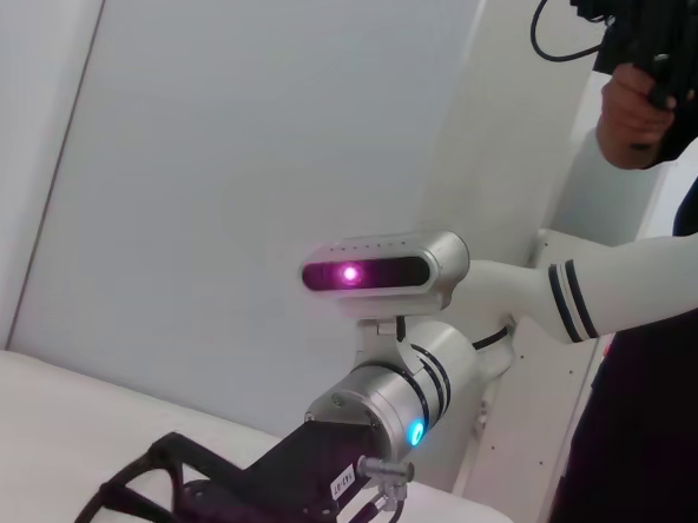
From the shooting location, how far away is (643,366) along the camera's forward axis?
3.044ft

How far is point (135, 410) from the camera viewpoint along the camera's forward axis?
2.390 ft

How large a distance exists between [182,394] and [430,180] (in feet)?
1.18

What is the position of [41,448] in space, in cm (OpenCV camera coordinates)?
(-24.8, 15.1, 58.1)

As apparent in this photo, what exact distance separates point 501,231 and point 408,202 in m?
1.03

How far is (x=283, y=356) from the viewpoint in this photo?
2.560 ft

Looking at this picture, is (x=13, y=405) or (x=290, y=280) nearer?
(x=13, y=405)

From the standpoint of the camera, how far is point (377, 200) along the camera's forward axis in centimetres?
77.0

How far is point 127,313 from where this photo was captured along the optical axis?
791 mm

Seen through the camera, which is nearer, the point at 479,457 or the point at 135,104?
the point at 135,104

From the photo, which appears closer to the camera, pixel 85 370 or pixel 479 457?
pixel 85 370

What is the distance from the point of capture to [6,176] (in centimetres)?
70.4

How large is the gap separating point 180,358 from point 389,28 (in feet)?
1.38

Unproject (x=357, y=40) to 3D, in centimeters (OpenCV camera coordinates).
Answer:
(0.9, -23.6, 77.0)

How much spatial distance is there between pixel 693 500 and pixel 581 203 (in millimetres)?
1094

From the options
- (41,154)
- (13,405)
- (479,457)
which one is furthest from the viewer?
(479,457)

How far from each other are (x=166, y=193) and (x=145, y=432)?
0.854 feet

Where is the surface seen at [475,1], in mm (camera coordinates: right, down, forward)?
(133, -274, 765)

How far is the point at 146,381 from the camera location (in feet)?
2.60

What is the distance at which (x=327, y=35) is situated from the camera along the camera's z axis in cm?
77.2

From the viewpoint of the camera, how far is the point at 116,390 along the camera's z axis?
0.77 meters

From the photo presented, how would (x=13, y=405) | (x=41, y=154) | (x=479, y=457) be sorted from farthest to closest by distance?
(x=479, y=457) → (x=41, y=154) → (x=13, y=405)

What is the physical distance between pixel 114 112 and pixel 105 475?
407 mm
